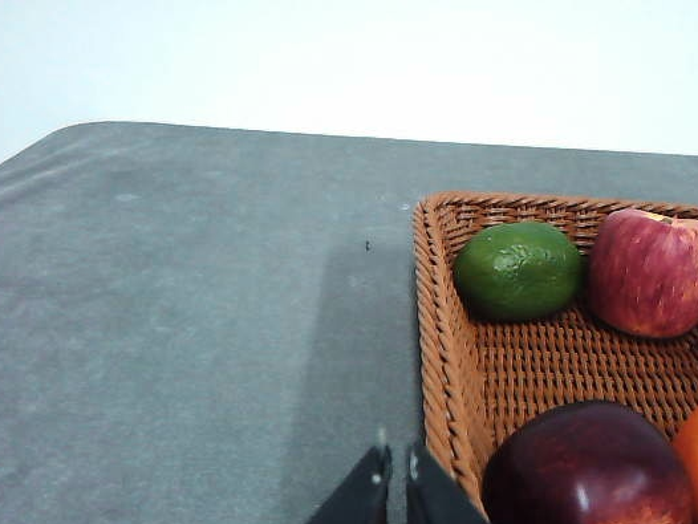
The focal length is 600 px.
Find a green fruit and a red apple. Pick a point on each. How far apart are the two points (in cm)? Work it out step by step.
Green fruit: at (516, 271), depth ≈ 33.7 cm
Red apple: at (656, 264), depth ≈ 32.2 cm
Difference in the image plane ≈ 7.1 cm
Depth difference = 33.7 - 32.2 = 1.5 cm
Total distance = √(difference in the image plane² + depth difference²) = √(7.1² + 1.5²) = 7.3 cm
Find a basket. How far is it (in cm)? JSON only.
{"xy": [490, 374], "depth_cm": 32.4}
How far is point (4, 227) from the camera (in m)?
0.458
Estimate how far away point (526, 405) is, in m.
0.305
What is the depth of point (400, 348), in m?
0.358
